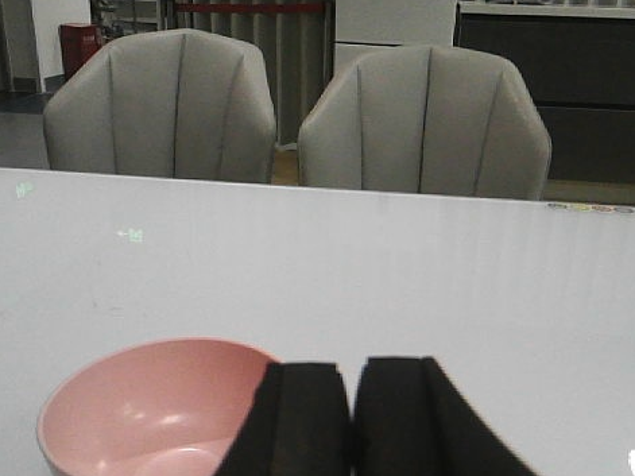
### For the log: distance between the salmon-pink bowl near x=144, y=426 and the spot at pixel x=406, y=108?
1.018 metres

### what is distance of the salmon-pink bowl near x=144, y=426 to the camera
0.404 metres

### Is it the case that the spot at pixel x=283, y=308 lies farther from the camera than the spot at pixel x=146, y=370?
Yes

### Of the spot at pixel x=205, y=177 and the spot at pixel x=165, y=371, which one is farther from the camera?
The spot at pixel x=205, y=177

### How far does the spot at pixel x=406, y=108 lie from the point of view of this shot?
1.310 metres

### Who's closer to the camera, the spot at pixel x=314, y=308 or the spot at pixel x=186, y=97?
The spot at pixel x=314, y=308

